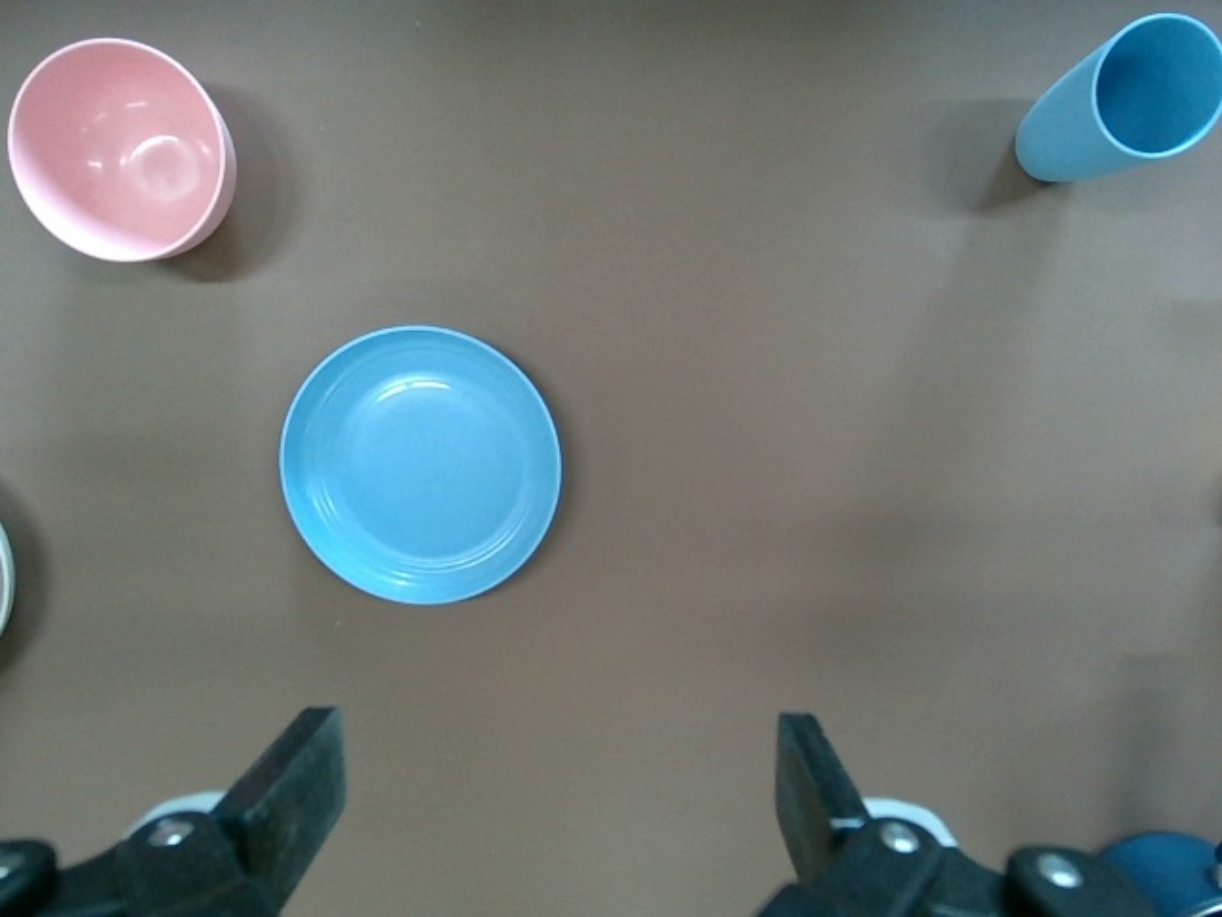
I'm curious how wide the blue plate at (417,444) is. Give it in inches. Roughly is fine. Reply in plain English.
Approximately 8 in.
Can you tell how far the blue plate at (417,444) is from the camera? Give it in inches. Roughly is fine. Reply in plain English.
Around 21 in.
